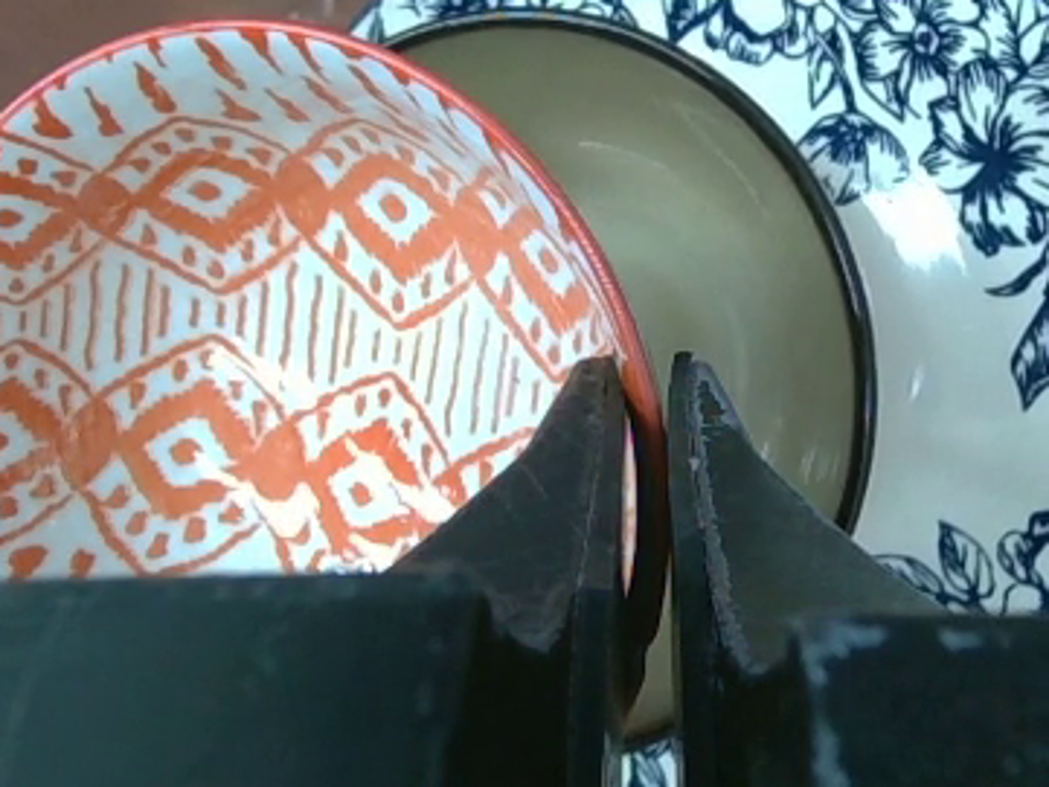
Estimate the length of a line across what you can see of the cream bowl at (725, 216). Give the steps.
Real span ≈ 9.1 cm
Opposite edges: (529, 16), (870, 435)
Span in pixels = √((870 − 529)² + (435 − 16)²) = 540 px
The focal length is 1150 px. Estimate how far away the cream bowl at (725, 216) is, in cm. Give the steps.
Distance = focal length × real span ÷ span in pixels = 1150 × 9.1 ÷ 540 = 19.4 cm
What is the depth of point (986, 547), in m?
0.232
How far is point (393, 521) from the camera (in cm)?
17.0
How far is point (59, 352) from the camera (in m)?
0.166
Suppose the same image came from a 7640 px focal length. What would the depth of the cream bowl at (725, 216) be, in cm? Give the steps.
Distance = focal length × real span ÷ span in pixels = 7640 × 9.1 ÷ 540 = 128.7 cm
